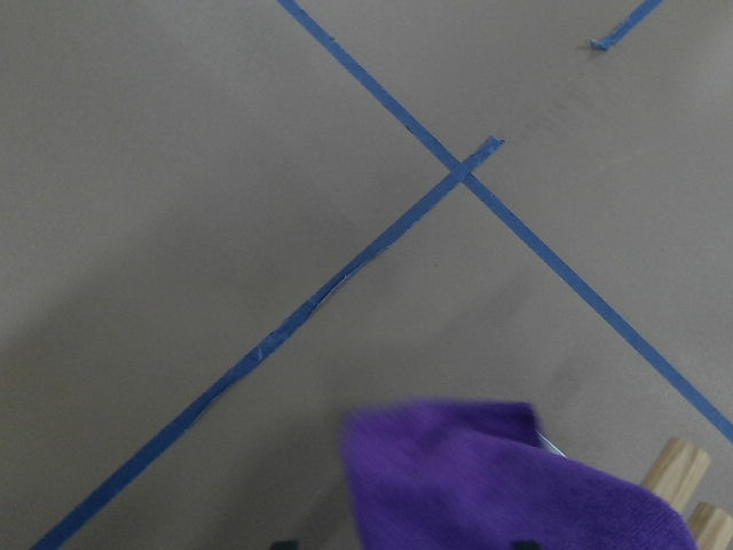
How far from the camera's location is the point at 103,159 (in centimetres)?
34.3

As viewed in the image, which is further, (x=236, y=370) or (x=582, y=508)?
(x=236, y=370)

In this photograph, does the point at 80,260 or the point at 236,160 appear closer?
the point at 80,260

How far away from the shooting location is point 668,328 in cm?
35.6

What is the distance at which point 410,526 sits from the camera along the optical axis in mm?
234

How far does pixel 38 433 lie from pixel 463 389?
245 millimetres

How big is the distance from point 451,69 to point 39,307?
1.040ft

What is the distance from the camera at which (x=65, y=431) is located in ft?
0.97

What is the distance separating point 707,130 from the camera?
404 mm

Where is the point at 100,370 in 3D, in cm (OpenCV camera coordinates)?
(-15.4, 5.4, 30.8)

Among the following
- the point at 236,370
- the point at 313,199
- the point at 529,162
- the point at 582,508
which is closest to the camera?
the point at 582,508

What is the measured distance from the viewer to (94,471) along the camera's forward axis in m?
0.29

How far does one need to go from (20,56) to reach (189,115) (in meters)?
0.12

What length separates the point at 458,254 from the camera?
1.157 feet

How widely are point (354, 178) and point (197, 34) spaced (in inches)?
6.03

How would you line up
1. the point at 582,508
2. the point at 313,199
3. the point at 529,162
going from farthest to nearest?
1. the point at 529,162
2. the point at 313,199
3. the point at 582,508

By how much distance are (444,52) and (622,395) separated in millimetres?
270

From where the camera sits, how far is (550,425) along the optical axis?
32.9 centimetres

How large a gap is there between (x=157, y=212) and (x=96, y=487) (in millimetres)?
164

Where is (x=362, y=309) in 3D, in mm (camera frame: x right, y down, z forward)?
(-3, 20, 335)

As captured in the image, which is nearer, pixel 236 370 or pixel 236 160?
pixel 236 370

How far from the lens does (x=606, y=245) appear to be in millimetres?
367

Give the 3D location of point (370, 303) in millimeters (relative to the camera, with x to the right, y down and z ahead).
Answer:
(2, 16, 337)
